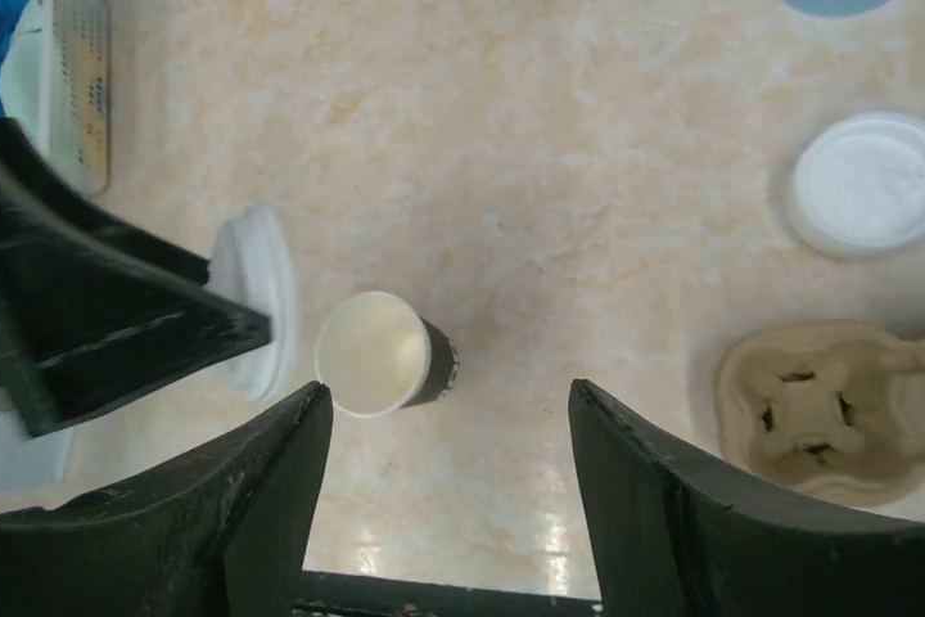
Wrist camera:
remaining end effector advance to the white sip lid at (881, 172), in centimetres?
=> Approximately 22.7cm.
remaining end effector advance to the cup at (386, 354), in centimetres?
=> Approximately 17.1cm.
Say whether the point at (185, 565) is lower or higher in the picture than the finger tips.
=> In the picture, the point at (185, 565) appears lower than the finger tips.
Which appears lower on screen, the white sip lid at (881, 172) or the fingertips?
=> The fingertips are lower in the frame.
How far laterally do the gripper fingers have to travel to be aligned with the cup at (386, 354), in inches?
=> 2.2in to the left to line up with the cup at (386, 354).
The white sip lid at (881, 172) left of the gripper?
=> no
